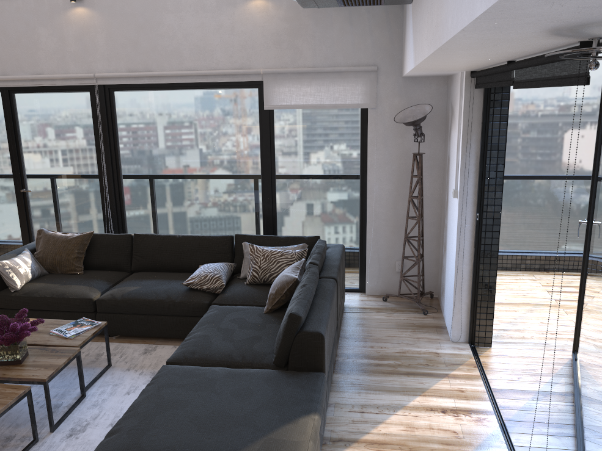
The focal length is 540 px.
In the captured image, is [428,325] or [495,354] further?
[428,325]

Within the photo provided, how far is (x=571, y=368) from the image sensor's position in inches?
153

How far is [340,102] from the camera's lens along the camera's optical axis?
4921 millimetres

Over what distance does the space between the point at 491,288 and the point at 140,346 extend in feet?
9.05

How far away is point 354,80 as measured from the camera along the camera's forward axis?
4.86 meters

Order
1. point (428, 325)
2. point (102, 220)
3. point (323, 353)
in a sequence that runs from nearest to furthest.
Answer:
point (323, 353)
point (428, 325)
point (102, 220)

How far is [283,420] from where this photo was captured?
2.61 metres

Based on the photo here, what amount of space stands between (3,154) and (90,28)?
5.36 ft

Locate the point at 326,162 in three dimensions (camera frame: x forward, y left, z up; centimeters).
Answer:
(516, -24, 60)

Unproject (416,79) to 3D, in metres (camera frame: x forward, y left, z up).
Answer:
(4.80, -1.02, 1.29)

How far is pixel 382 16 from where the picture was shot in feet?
15.5

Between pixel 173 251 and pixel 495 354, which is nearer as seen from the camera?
pixel 495 354

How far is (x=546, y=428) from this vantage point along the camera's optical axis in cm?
319

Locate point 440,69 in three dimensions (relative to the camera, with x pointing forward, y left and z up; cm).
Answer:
(352, -91, 101)

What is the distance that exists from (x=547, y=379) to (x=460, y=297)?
0.82 m

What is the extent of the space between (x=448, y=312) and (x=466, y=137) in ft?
4.73

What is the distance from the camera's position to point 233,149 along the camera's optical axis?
5.25 meters

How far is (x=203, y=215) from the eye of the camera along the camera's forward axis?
5.45 m

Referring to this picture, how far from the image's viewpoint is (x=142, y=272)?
496 centimetres

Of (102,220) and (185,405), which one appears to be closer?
(185,405)

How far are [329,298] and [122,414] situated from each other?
1.50 metres

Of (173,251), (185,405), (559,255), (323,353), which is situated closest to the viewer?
(185,405)

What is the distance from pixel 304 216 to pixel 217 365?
232 centimetres
